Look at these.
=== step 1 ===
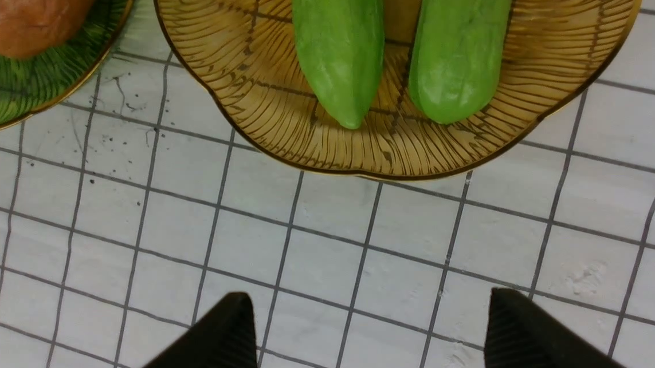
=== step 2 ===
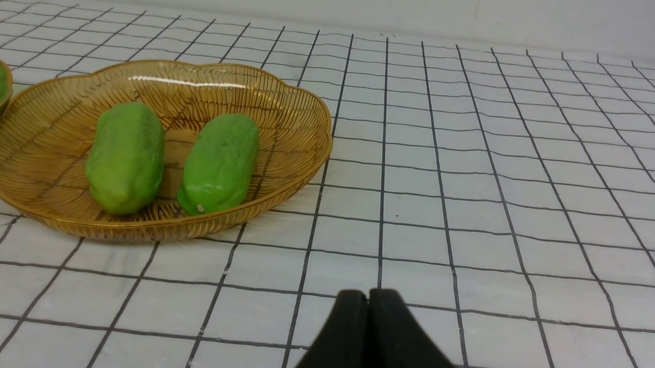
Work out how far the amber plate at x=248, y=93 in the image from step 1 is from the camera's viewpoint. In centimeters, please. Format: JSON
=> {"value_cm": 30.1}
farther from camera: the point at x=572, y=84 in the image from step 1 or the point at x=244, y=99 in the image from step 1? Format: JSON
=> {"value": "point at x=244, y=99 in the image from step 1"}
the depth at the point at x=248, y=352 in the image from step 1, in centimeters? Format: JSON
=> {"value_cm": 11.1}
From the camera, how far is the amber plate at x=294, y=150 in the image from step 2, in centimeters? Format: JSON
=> {"value_cm": 44.4}
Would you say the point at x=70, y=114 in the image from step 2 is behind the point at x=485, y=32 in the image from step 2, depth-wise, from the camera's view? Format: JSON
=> {"value": false}
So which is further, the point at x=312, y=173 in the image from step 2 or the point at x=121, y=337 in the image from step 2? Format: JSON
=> {"value": "point at x=312, y=173 in the image from step 2"}
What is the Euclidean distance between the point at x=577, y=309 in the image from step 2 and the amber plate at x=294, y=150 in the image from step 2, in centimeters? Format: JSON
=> {"value_cm": 24.8}
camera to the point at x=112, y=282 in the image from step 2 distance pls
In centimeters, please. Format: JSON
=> {"value_cm": 31.6}
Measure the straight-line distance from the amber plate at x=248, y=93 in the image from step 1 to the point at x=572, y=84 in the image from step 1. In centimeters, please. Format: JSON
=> {"value_cm": 17.1}
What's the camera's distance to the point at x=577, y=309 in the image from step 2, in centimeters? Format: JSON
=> {"value_cm": 31.6}
